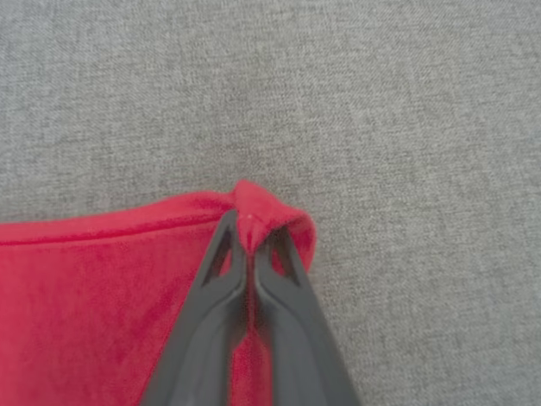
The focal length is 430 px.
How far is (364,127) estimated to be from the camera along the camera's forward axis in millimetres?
129

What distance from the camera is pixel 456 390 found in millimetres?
118

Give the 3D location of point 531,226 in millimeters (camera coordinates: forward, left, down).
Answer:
(126, -77, 7)

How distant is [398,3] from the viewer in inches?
5.46

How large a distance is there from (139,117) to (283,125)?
44mm

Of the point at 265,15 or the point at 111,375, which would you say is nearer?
the point at 111,375

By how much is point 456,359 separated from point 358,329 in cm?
2.8

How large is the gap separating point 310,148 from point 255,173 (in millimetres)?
18

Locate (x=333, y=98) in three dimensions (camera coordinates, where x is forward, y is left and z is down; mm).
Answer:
(131, -20, -33)

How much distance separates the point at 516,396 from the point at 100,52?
0.159 meters

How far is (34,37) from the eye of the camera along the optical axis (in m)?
0.132

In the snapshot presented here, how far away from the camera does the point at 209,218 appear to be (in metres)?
0.118

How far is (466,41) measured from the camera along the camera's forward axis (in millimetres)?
137

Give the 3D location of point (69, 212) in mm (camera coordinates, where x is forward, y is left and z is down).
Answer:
(121, 58, 3)

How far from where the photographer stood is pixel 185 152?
0.413 ft

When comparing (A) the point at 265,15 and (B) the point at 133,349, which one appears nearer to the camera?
(B) the point at 133,349

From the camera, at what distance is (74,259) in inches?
4.58

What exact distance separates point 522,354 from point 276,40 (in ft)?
0.387

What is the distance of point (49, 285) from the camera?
0.380 ft
